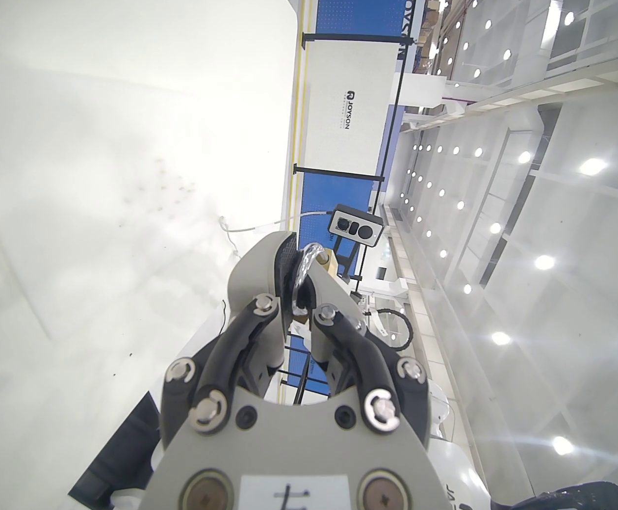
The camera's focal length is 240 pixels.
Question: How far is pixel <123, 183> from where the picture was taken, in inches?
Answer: 8.6 inches

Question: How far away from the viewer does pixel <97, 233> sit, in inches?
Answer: 8.0 inches

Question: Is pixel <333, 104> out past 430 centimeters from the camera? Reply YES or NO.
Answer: NO

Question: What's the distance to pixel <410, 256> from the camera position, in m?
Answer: 6.587 meters

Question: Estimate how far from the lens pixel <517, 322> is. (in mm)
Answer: 3114 millimeters

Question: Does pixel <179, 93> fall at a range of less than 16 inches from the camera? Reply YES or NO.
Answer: YES

